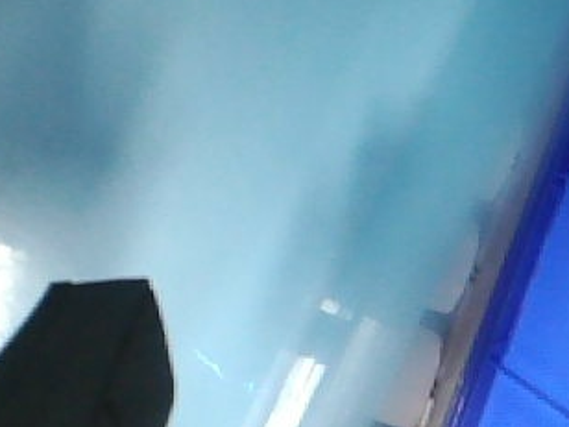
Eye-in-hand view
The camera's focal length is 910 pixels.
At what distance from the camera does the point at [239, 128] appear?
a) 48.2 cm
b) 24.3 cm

b

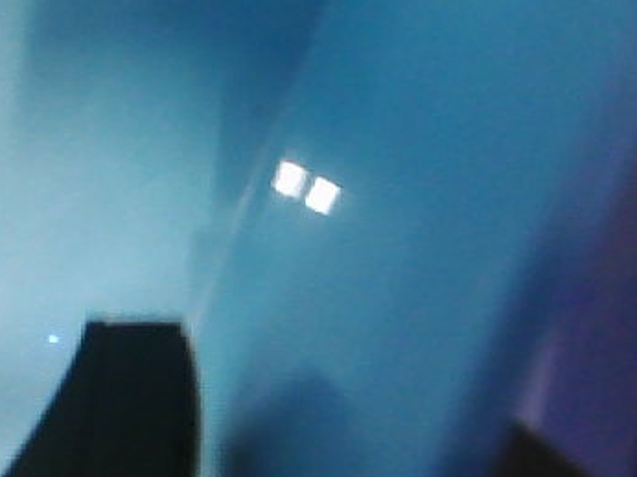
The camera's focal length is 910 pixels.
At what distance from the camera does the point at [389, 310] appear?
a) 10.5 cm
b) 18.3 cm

a

